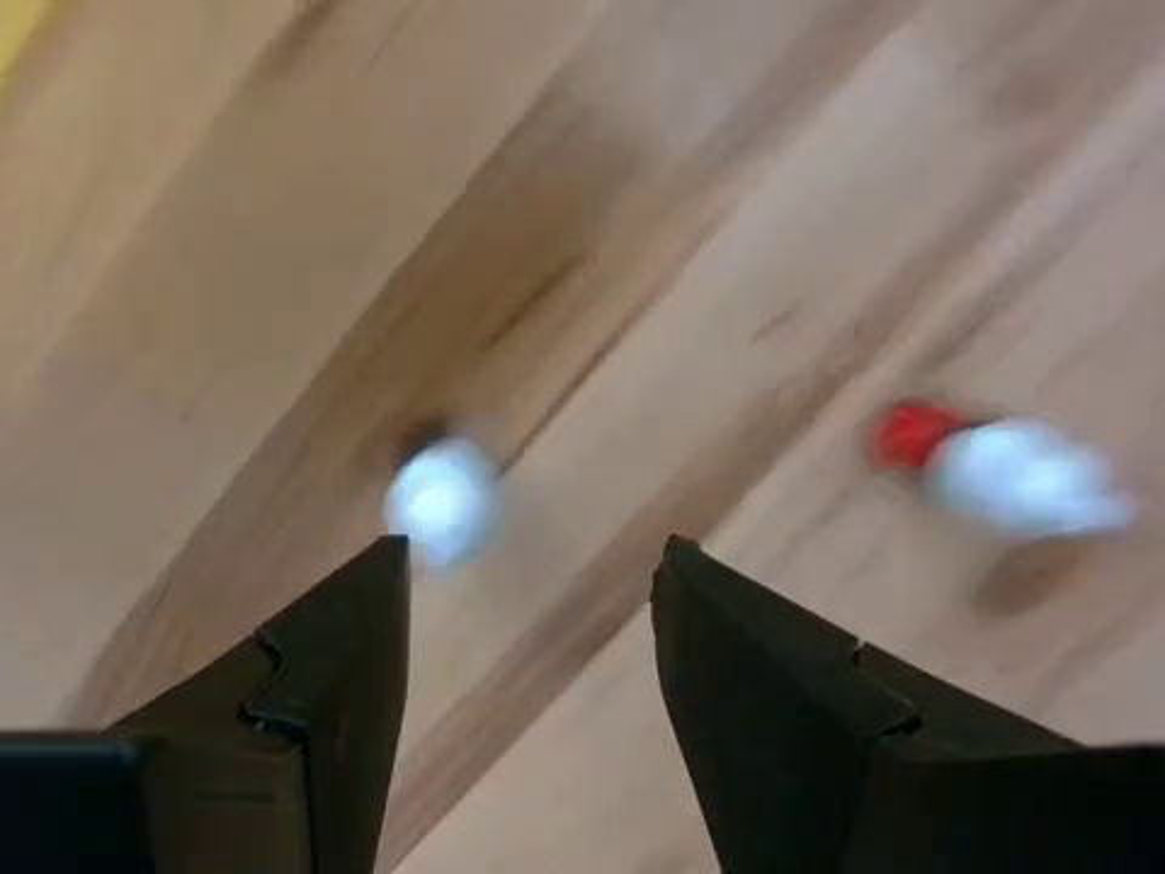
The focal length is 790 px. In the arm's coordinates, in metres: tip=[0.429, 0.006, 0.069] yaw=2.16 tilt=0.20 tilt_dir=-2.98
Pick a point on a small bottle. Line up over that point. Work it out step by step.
Small bottle: at (1008, 472)
Where the gripper would land: (498, 487)
Error right in the picture ≈ 0.085 m
Error up in the picture ≈ 0.009 m
Picture right, in the arm's axes = (cos(yaw), sin(yaw)) = (cos(2.16), sin(2.16)) = (-0.556, 0.831)
Picture up, in the arm's axes = (-sin(yaw), cos(yaw)) = (-0.831, -0.556)
Move = error right × picture right + error up × picture up = 0.085 × (-0.556, 0.831) + 0.009 × (-0.831, -0.556) = (-0.055, 0.066) m
New position = tip + move = (0.429, 0.006) + (-0.055, 0.066) = (0.374, 0.072) m
Length of the move = √((-0.055)² + 0.066²) = 0.086 m
Lined up to begin with (within 0.02 m)? 0.086 ≥ 0.02, so no
